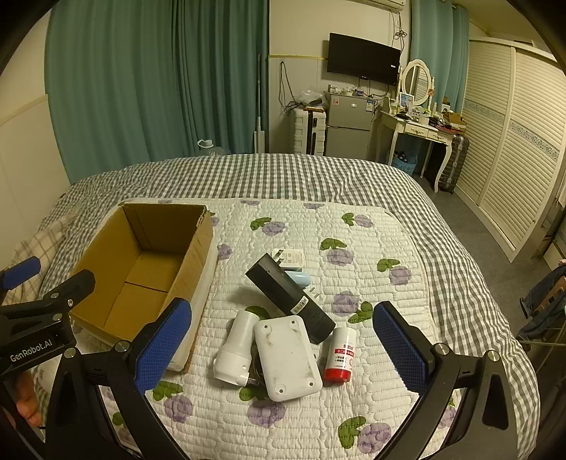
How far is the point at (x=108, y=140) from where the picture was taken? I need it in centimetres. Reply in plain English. The distance between the lens and the point at (x=108, y=140) is 92.6cm.
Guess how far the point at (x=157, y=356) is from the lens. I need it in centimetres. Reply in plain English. Looking through the camera, the point at (x=157, y=356) is about 6.7cm away.
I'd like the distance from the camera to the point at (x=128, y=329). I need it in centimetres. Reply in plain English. The distance from the camera to the point at (x=128, y=329) is 25.7cm.
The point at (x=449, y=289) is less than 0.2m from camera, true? No.
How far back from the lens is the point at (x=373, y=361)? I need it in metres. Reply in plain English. The z-distance from the camera to the point at (x=373, y=361) is 0.253m.
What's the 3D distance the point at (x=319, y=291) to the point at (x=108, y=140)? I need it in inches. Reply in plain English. The vector from the point at (x=319, y=291) to the point at (x=108, y=140) has a length of 57.3in.
